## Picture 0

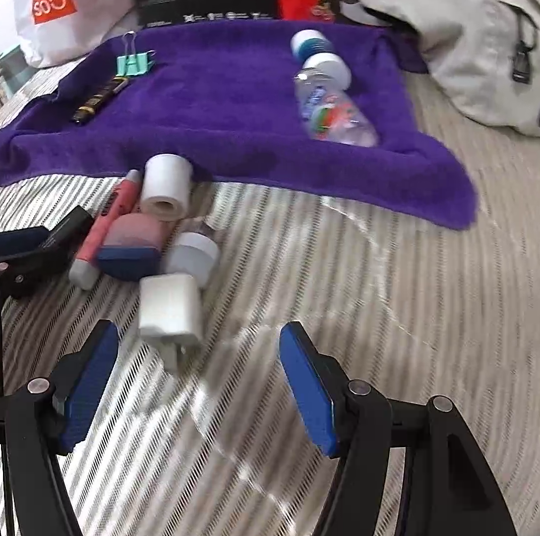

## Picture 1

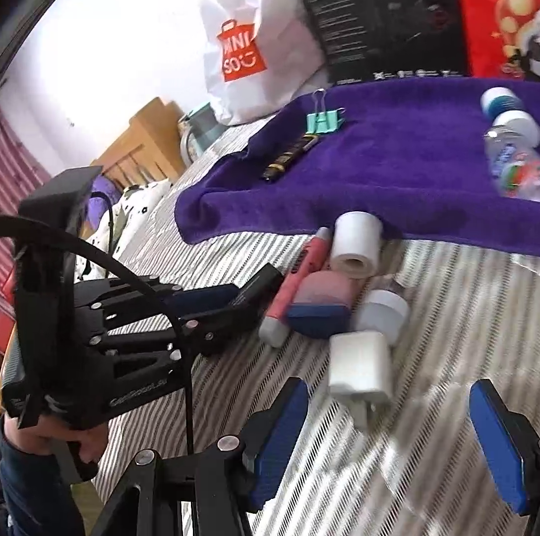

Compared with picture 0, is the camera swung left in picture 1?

Yes.

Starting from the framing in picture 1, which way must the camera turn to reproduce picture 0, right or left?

Right.

